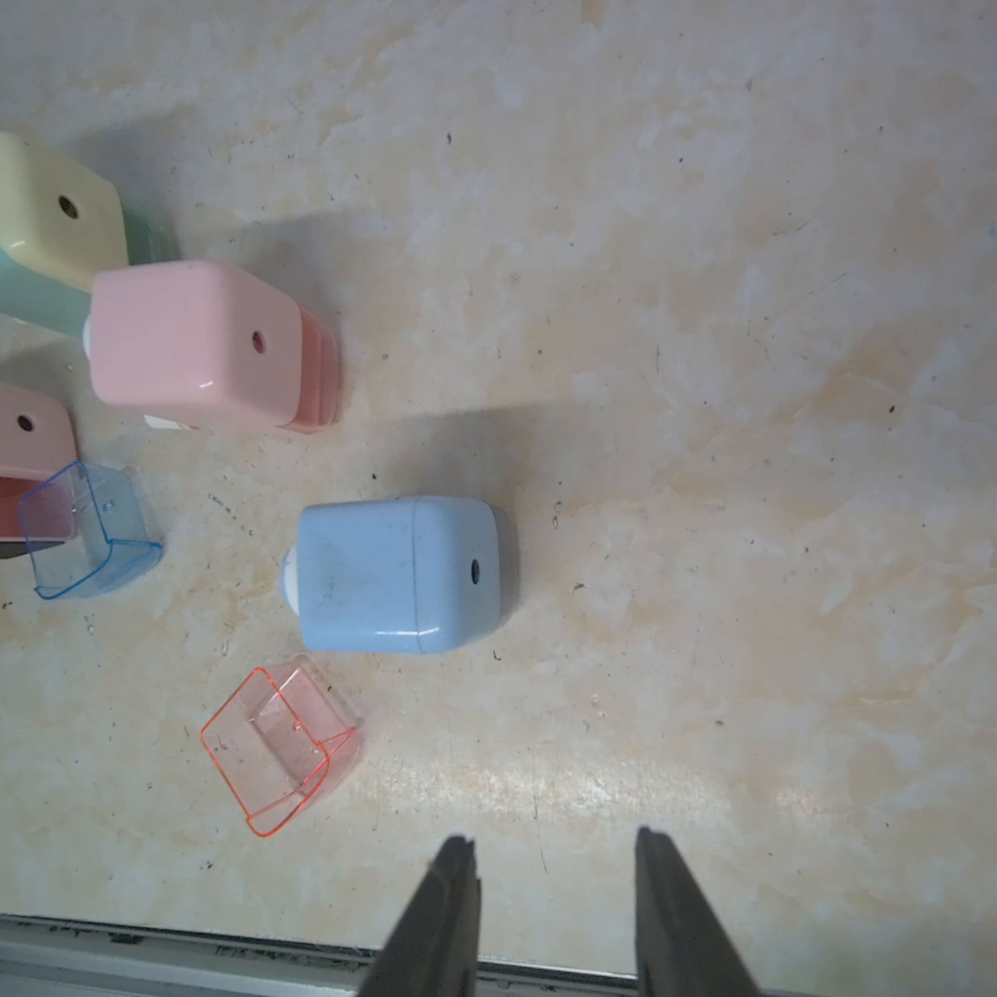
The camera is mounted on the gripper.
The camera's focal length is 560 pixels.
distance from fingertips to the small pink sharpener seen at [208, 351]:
215mm
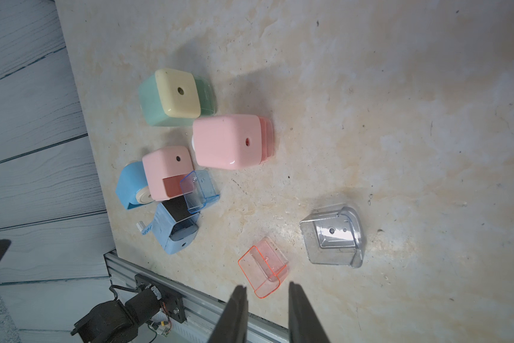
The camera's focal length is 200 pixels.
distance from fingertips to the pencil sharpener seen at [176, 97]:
232mm
